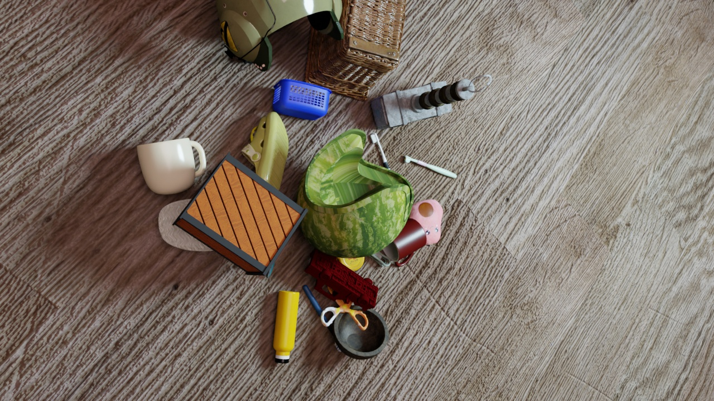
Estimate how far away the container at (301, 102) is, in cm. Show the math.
Opposite edges: (273, 94), (328, 105)
Physical size ≈ 11.9 cm
Size in the image = √((328 − 273)² + (105 − 94)²) = 56 px
Focal length ≈ 510 px
Distance from the camera = focal length × physical size / size in the image = 510 × 11.9 / 56 = 108.4 cm
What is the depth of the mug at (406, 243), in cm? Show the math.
Opposite edges: (421, 225), (391, 260)
Physical size ≈ 10.6 cm
Size in the image = √((421 − 391)² + (260 − 225)²) = 46 px
Distance from the camera = focal length × physical size / size in the image = 510 × 10.6 / 46 = 117.5 cm
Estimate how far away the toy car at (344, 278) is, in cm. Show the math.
Opposite edges: (309, 263), (375, 305)
Physical size ≈ 16.8 cm
Size in the image = √((375 − 309)² + (305 − 263)²) = 78 px
Distance from the camera = focal length × physical size / size in the image = 510 × 16.8 / 78 = 109.8 cm
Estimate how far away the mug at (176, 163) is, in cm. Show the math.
Opposite edges: (140, 165), (206, 165)
Physical size ≈ 12.6 cm
Size in the image = 206 − 140 = 66 px
Distance from the camera = focal length × physical size / size in the image = 510 × 12.6 / 66 = 97.4 cm
